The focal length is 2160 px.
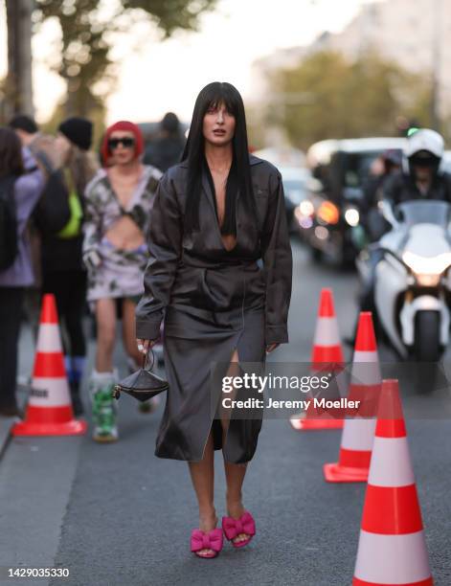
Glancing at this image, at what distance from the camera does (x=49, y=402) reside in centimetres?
1281

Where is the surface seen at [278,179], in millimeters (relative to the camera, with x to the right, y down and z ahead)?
(208, -449, 8542)

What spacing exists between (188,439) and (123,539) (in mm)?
833

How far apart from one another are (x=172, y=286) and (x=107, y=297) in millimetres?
3901

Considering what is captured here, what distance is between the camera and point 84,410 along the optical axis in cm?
1392

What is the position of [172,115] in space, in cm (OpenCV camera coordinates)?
(-45, -152, 1844)

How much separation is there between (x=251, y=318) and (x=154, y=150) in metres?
10.0

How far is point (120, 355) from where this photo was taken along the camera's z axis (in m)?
18.4

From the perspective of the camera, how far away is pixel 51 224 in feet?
43.7

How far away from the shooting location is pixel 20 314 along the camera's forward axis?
13120mm

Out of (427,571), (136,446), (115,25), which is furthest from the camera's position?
(115,25)

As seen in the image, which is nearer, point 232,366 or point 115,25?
point 232,366

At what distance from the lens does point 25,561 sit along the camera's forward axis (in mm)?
8458

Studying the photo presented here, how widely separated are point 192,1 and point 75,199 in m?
31.1

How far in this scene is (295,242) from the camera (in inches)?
1895

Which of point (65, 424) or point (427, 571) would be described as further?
point (65, 424)

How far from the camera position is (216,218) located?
8341 mm

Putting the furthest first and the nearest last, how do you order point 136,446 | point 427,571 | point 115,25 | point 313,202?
point 115,25 → point 313,202 → point 136,446 → point 427,571

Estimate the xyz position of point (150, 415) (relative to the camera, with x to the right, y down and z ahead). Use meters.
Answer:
(-0.48, 0.79, 13.88)

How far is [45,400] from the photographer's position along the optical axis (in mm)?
12803

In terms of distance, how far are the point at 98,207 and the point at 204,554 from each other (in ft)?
14.0

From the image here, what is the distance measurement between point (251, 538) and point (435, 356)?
561 cm

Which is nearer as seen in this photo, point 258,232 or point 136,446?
point 258,232
